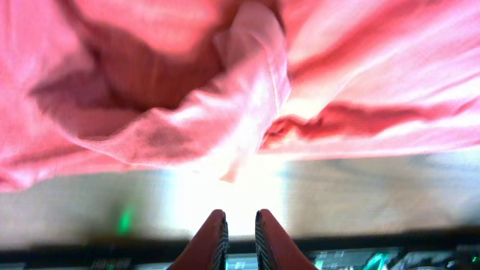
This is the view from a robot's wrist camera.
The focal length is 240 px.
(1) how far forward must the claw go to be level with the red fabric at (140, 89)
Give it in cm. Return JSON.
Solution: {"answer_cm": 9.7}
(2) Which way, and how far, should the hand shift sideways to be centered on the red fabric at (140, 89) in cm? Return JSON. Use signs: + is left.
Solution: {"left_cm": 7.1}
